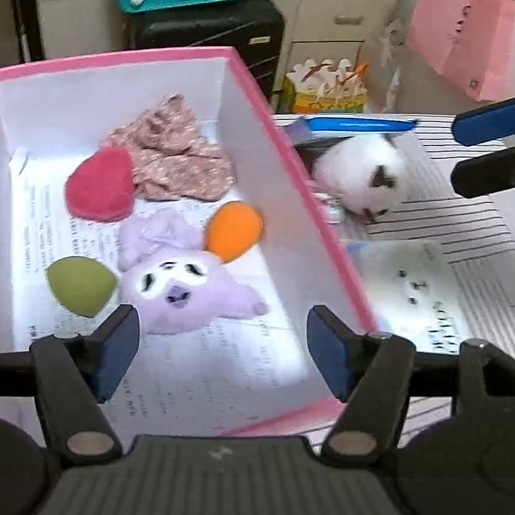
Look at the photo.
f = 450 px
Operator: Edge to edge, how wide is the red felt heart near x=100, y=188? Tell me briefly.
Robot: Roughly 5.6 cm.
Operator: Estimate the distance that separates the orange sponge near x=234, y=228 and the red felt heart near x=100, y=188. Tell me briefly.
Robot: Roughly 11.0 cm.
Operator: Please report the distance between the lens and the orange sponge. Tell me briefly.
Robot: 34.4 cm or so.
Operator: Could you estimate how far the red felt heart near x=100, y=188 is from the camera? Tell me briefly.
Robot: 34.8 cm or so.
